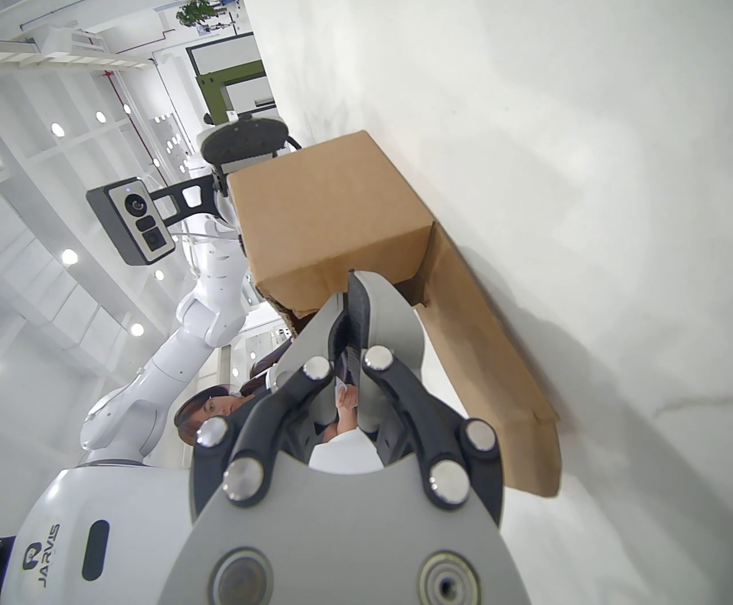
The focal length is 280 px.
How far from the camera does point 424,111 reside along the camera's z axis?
0.09 meters

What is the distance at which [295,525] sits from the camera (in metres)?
0.05

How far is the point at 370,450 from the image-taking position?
1.492 ft

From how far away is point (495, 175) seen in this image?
0.07 m

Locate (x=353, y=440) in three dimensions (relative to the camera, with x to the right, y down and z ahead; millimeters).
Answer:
(-7, 277, 480)

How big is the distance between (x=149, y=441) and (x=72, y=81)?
7634 millimetres

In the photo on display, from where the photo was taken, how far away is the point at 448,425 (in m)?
0.07

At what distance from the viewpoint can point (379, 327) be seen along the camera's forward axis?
94mm

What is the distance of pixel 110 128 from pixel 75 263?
10.197 feet

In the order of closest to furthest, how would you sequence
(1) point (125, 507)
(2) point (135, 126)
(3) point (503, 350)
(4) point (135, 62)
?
(3) point (503, 350) → (1) point (125, 507) → (4) point (135, 62) → (2) point (135, 126)

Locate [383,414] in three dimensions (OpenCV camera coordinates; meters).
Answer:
(0.008, 0.040, 0.085)

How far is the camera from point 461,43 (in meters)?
0.06

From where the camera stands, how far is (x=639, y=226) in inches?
1.65

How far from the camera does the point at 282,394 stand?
0.07 metres

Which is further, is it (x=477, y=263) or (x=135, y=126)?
(x=135, y=126)

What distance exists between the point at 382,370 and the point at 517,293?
0.152 ft

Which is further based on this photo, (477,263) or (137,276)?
(137,276)

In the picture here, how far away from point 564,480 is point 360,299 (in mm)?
96

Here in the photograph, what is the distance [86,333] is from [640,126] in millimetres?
6011

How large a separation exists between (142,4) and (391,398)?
7450 millimetres

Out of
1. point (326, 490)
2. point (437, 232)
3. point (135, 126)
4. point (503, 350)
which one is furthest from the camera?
point (135, 126)

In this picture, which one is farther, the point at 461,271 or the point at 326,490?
the point at 461,271

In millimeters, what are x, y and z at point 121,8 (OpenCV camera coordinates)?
(-4093, -4847, 4118)
